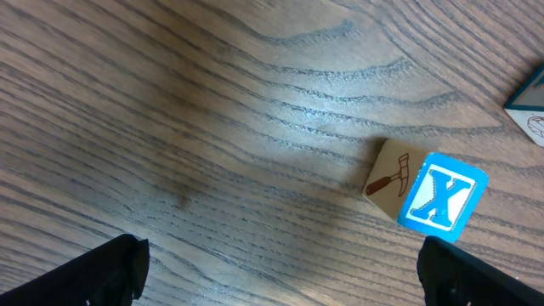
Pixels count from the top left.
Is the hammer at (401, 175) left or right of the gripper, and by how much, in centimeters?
5.3 centimeters to the right
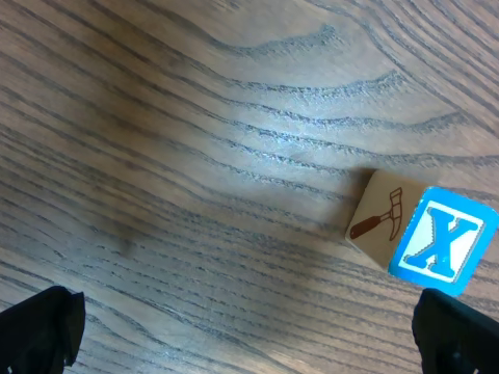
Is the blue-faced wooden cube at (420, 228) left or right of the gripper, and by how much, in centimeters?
5.8 centimeters to the right
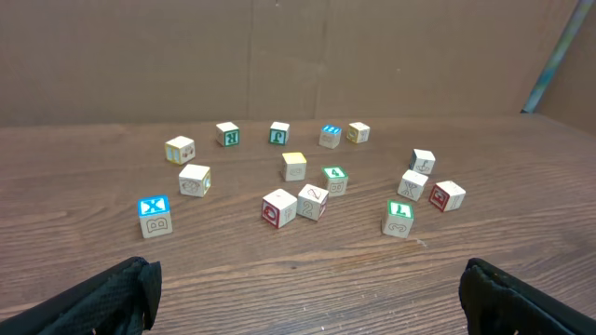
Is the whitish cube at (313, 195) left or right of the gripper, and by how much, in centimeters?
1.8 centimeters to the right
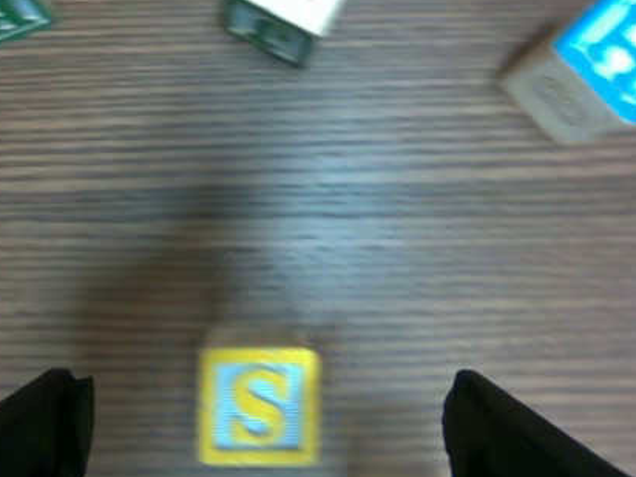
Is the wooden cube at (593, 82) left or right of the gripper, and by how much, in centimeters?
9.3 centimeters to the right
